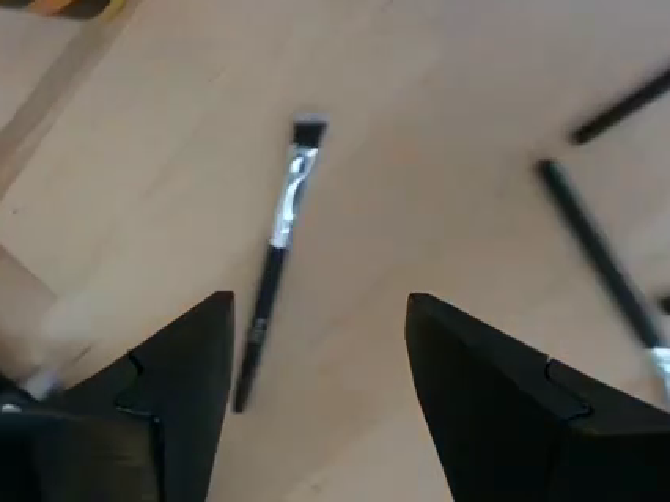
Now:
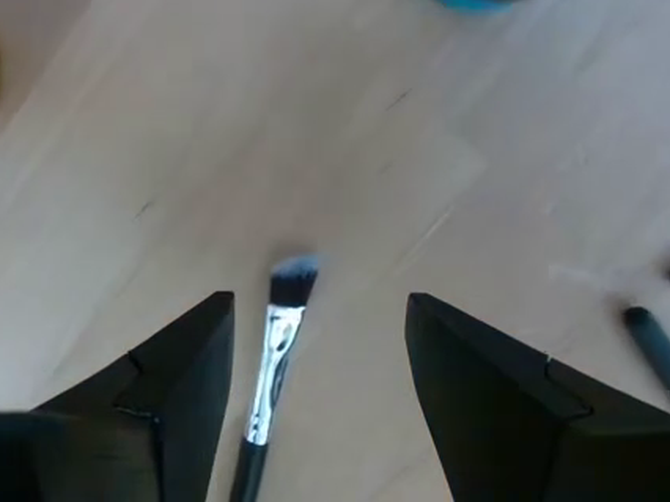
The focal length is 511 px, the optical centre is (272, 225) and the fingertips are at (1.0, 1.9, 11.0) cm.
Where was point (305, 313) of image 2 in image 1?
[318, 152]
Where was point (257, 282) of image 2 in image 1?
[285, 128]
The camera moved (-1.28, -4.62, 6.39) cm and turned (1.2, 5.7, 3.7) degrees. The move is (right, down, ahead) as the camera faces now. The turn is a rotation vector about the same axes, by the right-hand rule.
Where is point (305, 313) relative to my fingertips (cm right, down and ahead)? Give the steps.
Match in image 1: (318, 152)
Lens distortion: small
Without the rotation = (318, 152) rotated by (-1.2, -5.7, -3.7) degrees = (263, 162)
Disparity in y = 162 - 313 = -151 px
Pixels from centre = 162 - 225 = -63 px
Depth = (focal length * move down - pixels from centre * move ahead) / disparity = (511 * (-4.62) - (-63) * 6.39) / (-151) = (-2360.82 - (-402.57)) / (-151) = -1958.25 / (-151) = 13.0 cm
Right of the camera = (x - centre x) * depth / focal length = (305 - 272) * 13.0 / 511 = 0.8 cm
Down from the camera = (y - centre y) * depth / focal length = (313 - 225) * 13.0 / 511 = 2.2 cm
From the fingertips = (right, down, depth) - fingertips = (0.8, 2.2, 13.0) - (1.0, 1.9, 11.0) = (-0.2, 0.3, 2.0) cm
Between the fingers? no
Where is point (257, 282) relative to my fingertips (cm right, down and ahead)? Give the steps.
Match in image 1: (285, 128)
Lens distortion: small
Without the rotation = (285, 128) rotated by (-1.2, -5.7, -3.7) degrees = (228, 140)
Disparity in y = 140 - 282 = -142 px
Pixels from centre = 140 - 225 = -85 px
Depth = (focal length * move down - pixels from centre * move ahead) / disparity = (511 * (-4.62) - (-85) * 6.39) / (-142) = (-2360.82 - (-543.15)) / (-142) = -1817.67 / (-142) = 12.8 cm
Right of the camera = (x - centre x) * depth / focal length = (257 - 272) * 12.8 / 511 = -0.4 cm
Down from the camera = (y - centre y) * depth / focal length = (282 - 225) * 12.8 / 511 = 1.4 cm
From the fingertips = (right, down, depth) - fingertips = (-0.4, 1.4, 12.8) - (1.0, 1.9, 11.0) = (-1.4, -0.5, 1.8) cm
Between the fingers? no
